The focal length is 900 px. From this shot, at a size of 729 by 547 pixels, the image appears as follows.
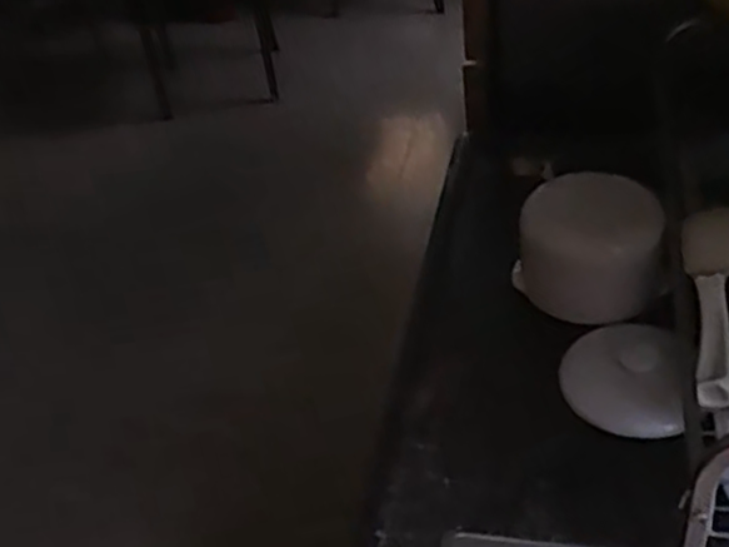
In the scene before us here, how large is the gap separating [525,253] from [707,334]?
17.1cm

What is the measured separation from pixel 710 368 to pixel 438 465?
207 millimetres

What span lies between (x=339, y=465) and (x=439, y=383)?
134.4cm

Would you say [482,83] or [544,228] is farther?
[482,83]

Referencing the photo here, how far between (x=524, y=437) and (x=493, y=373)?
74 millimetres

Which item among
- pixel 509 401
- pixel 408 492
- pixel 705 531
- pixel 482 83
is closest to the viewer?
pixel 705 531

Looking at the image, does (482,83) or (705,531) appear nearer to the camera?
(705,531)

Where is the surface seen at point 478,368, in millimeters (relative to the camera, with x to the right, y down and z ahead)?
(95, 79, 746)

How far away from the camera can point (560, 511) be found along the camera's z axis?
603mm

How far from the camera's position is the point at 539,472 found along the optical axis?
2.087ft

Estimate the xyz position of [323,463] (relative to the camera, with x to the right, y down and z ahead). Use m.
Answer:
(-0.091, 0.426, 2.040)

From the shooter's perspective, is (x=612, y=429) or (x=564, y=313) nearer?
(x=612, y=429)

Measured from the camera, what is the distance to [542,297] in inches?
30.04

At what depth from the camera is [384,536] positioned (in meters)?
0.615

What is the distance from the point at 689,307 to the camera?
68.0cm

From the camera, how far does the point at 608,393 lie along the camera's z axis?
2.202 ft

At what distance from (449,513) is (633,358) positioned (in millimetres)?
186

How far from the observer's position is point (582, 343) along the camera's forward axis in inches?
28.48

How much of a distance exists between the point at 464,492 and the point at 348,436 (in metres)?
1.516

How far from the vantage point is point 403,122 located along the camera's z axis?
2.576 metres

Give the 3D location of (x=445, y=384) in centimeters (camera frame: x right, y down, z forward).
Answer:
(6.7, 9.1, 73.3)

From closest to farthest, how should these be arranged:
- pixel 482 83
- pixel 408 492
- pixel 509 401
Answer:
1. pixel 408 492
2. pixel 509 401
3. pixel 482 83

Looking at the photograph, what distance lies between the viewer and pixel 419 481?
2.118 feet
